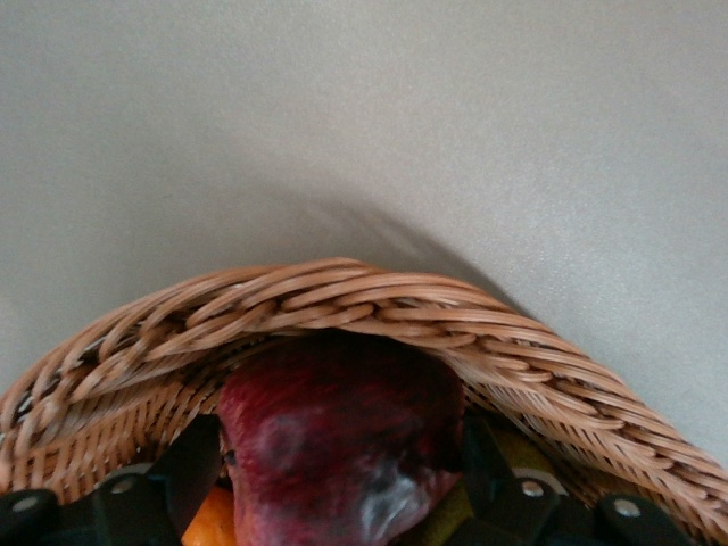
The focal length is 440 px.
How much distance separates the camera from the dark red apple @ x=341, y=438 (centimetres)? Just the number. 12.3
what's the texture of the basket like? It's woven wicker with a thick braided rim.
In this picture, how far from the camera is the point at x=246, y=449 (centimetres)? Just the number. 12.4
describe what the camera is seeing A black two-fingered gripper is around a dark red fruit in a wicker basket, with bits of orange and greenish fruit beside it, against a plain grey surface.
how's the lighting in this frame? Fairly dim and soft, with a shadow on the grey surface beside the rim.
